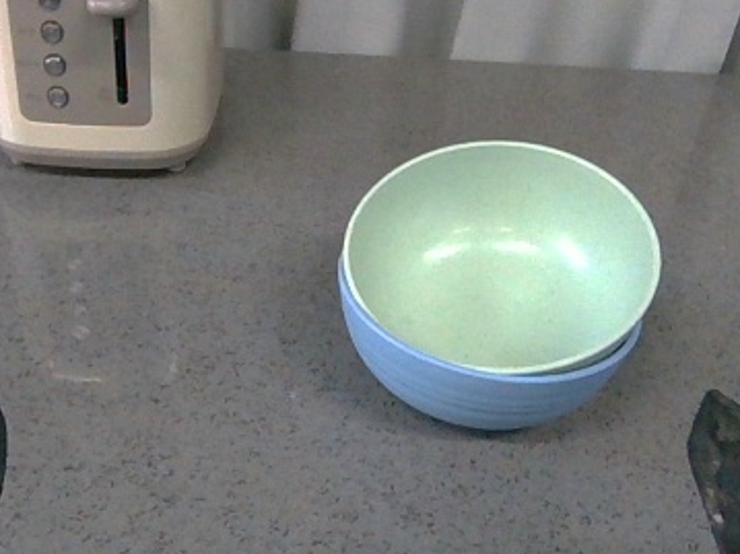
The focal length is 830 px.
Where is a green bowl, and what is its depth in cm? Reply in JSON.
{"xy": [503, 256], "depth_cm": 41.6}
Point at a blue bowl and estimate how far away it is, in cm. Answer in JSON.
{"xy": [458, 394], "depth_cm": 33.3}
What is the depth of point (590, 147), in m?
0.63
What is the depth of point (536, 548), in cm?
31.0
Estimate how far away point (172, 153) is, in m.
0.53
